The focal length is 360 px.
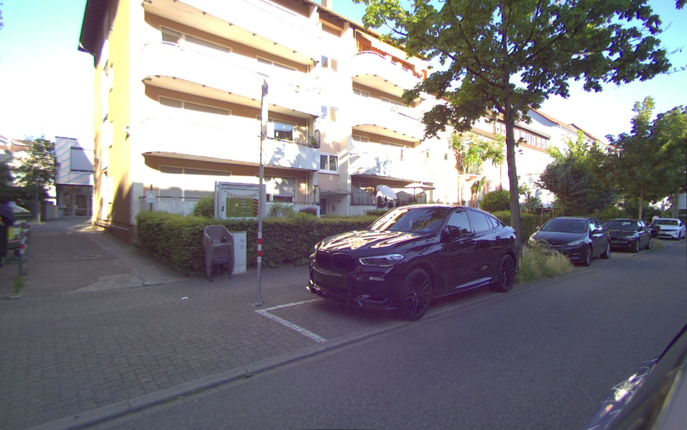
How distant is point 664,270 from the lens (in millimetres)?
9500

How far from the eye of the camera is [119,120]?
51.9ft

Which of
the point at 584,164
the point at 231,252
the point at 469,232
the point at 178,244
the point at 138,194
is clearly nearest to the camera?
the point at 469,232

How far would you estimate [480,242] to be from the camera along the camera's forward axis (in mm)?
6289

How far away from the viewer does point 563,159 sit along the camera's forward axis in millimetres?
25045

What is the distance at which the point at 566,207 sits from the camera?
2399 cm

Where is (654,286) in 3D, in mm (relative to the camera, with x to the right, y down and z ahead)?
(6501, 1500, 7308)

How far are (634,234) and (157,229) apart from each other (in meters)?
18.6

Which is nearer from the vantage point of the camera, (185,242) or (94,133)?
(185,242)

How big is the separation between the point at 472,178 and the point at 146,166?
79.7 ft

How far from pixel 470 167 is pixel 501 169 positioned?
717 centimetres

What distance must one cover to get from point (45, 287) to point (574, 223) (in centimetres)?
1643

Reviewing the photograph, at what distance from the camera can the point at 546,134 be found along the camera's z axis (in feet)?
137

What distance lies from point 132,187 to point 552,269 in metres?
14.2

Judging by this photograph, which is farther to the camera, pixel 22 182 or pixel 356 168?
pixel 22 182

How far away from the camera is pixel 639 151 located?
19294mm

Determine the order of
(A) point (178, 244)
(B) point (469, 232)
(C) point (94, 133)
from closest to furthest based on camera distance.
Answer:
1. (B) point (469, 232)
2. (A) point (178, 244)
3. (C) point (94, 133)

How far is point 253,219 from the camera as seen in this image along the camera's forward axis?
9252 mm

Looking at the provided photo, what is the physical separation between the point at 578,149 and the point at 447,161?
9070mm

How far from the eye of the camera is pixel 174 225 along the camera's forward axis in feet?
29.4

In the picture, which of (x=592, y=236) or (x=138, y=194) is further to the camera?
(x=138, y=194)

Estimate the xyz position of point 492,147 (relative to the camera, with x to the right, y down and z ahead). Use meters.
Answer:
(12.62, -5.03, 29.16)

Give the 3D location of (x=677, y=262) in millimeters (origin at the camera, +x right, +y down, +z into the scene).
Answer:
(10867, 1589, 11404)
